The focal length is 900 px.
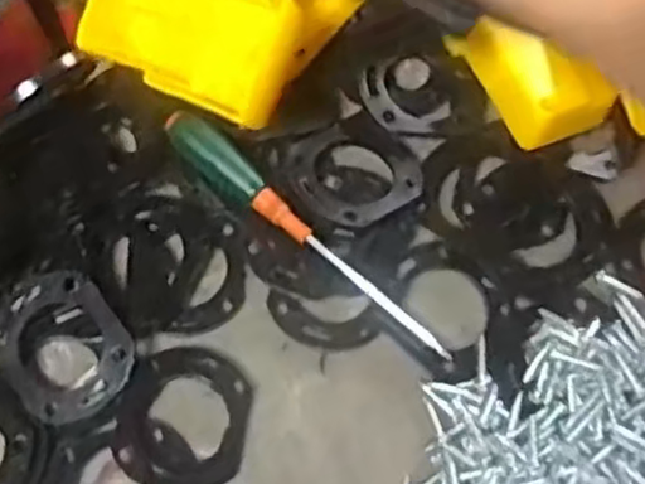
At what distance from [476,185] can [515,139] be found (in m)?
0.03

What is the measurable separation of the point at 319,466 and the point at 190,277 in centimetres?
9.5

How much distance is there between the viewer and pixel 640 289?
0.38 meters

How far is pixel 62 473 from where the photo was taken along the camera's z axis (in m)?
0.35

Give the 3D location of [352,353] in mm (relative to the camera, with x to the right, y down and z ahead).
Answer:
(12, 46, 372)

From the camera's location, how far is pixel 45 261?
1.252 ft

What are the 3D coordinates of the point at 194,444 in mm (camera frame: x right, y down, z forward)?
(-51, 80, 354)

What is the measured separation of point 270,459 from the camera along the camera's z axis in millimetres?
355

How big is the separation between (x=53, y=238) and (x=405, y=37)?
0.18 meters

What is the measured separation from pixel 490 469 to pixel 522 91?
6.01 inches

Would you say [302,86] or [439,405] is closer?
[439,405]

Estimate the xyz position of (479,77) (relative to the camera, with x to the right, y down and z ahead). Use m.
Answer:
(0.069, -0.073, 0.397)

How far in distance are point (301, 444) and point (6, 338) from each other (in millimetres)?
127

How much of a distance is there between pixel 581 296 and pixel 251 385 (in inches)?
5.60

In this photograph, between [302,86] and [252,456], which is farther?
[302,86]

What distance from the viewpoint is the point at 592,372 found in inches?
14.01

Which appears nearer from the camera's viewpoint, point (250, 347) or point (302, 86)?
point (250, 347)

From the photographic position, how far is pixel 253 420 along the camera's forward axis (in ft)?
1.18

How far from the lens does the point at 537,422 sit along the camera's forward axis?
0.35m

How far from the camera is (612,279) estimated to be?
38.1 centimetres

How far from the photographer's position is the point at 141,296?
1.241ft
